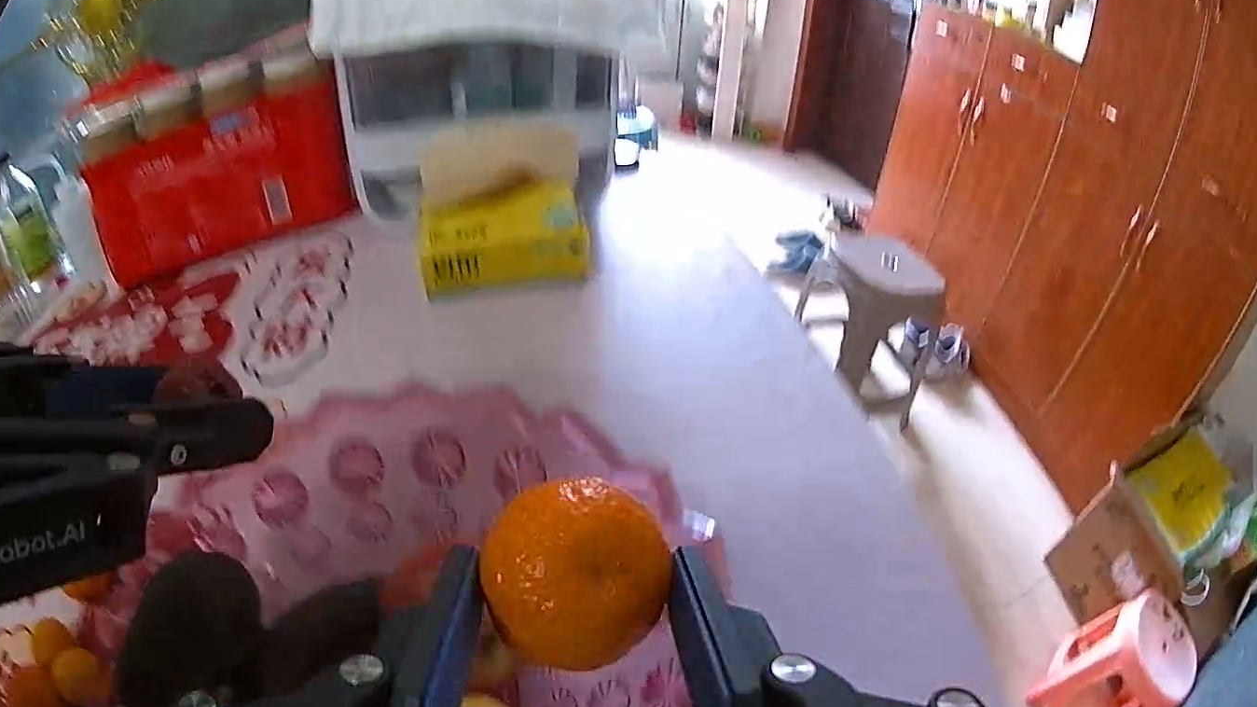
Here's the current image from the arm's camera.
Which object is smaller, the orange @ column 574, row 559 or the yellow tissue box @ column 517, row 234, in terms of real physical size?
orange

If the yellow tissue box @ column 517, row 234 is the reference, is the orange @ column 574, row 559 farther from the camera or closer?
closer

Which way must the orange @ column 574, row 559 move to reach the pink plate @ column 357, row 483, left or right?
left

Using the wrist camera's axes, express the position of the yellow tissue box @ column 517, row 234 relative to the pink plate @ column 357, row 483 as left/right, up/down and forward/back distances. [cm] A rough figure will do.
7 right, 17 up, 15 forward

